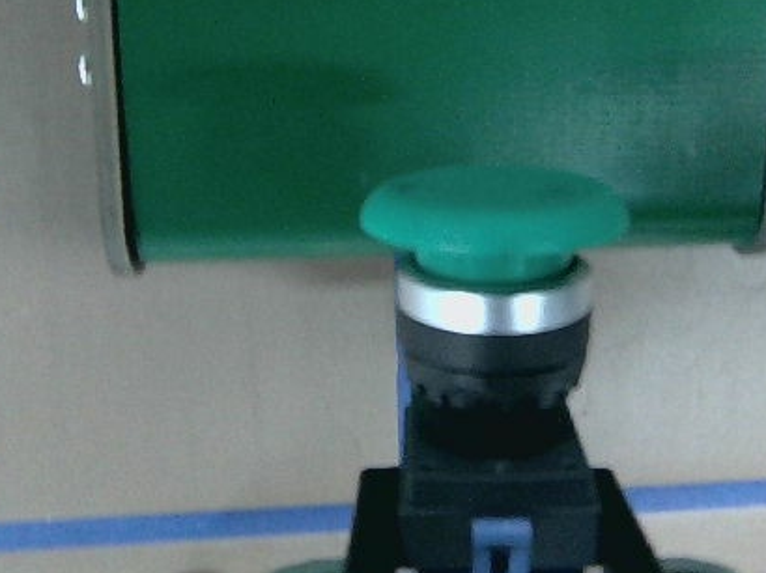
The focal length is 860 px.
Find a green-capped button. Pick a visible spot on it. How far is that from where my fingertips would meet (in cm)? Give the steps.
Where the fingertips would meet: at (495, 513), depth ≈ 16.0 cm
Green-capped button: at (488, 226), depth ≈ 12.9 cm
Forward = object depth - fingertip depth = 12.9 - 16.0 = -3.1 cm
Right of the fingertips ≈ -0.3 cm
Down from the fingertips ≈ -5.4 cm
Total distance = √(forward² + right² + down²) = √((-3.1)² + (-0.3)² + (-5.4)²) = 6.2 cm
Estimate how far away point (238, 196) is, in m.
0.194
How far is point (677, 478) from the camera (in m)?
0.296
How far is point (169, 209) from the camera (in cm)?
19.3
